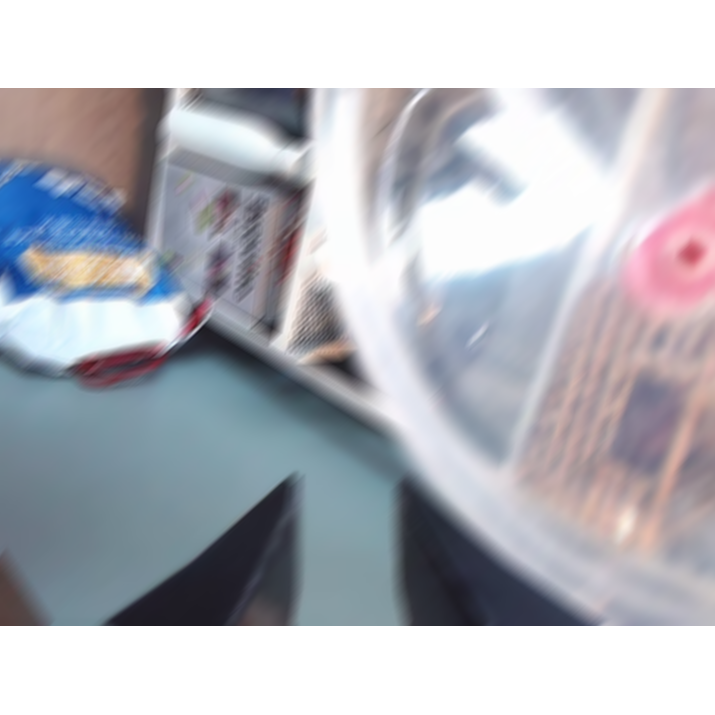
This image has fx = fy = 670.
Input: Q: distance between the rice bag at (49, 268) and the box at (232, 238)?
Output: 0.232 m
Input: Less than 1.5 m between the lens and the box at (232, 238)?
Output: yes
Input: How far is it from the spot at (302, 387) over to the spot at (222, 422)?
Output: 0.174 m
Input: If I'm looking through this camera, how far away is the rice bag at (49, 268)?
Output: 0.829 m
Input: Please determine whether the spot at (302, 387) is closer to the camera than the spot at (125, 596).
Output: no
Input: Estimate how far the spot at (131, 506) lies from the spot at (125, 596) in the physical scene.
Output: 0.110 m
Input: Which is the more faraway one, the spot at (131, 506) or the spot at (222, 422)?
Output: the spot at (222, 422)
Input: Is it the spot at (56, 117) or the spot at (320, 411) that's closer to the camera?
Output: the spot at (320, 411)
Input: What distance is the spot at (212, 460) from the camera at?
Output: 0.669 m
